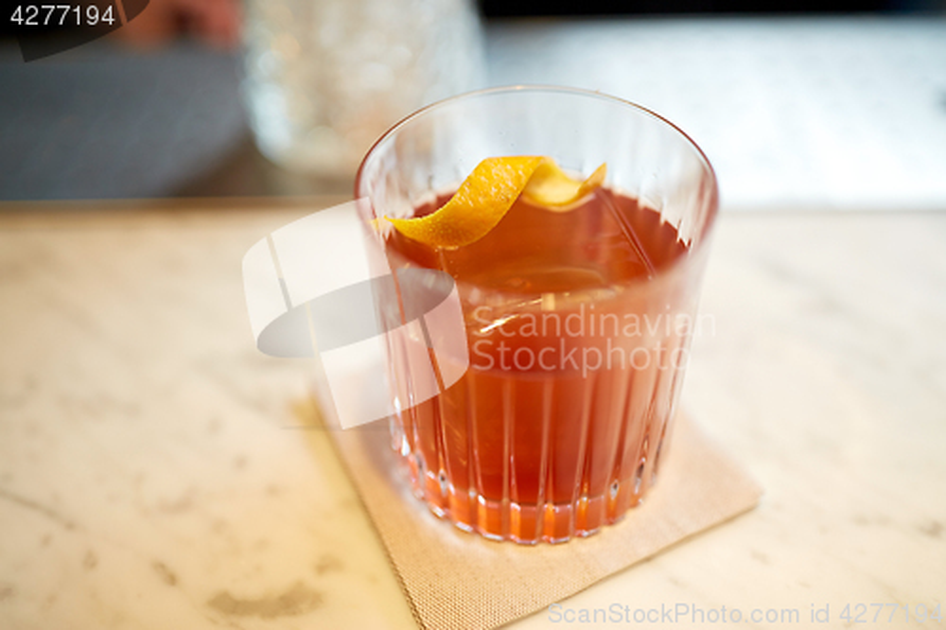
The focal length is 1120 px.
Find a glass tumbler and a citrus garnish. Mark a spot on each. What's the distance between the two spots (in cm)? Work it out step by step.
Glass tumbler: at (549, 405), depth: about 27.3 cm
Citrus garnish: at (498, 199), depth: about 29.3 cm
Offset across the image: about 5.4 cm
Depth offset = 29.3 - 27.3 = 2.0 cm
Total distance = sqrt(offset across the image^2 + depth offset^2) = sqrt(5.4^2 + 2.0^2) = 5.8 cm
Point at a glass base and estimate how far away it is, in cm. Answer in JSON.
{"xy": [526, 513], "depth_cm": 29.6}
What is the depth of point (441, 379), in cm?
27.9
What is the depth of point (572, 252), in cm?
30.6
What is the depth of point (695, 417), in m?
0.34
